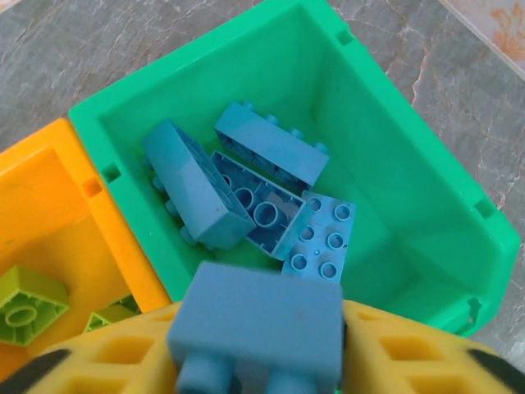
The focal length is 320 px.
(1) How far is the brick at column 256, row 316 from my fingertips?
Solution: My estimate: 31 mm.
